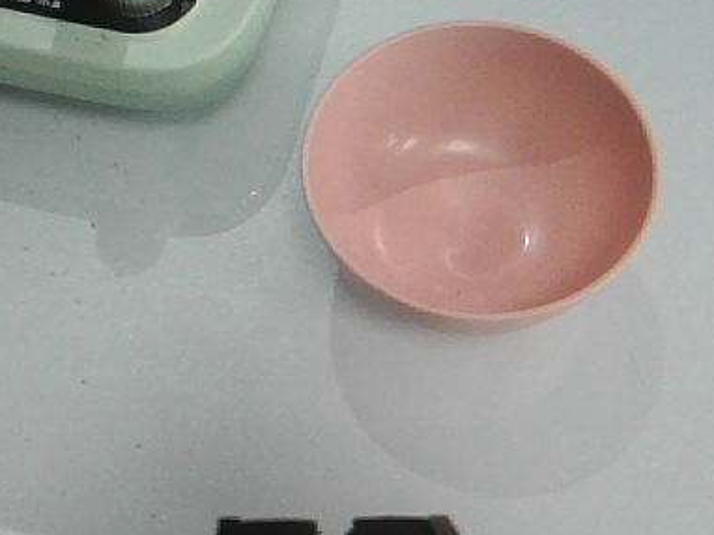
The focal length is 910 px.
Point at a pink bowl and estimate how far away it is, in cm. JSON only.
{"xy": [479, 159], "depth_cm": 39.6}
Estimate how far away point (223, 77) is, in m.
0.392
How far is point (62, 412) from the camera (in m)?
0.374
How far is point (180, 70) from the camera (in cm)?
37.6
